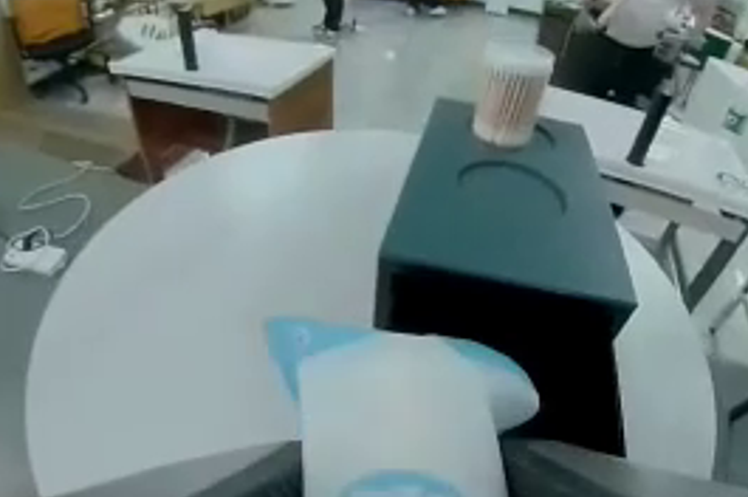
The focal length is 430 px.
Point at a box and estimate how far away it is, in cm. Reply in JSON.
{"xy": [501, 249], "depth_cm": 25.8}
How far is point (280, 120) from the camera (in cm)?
119.7
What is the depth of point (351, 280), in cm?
33.5
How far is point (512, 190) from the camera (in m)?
0.310
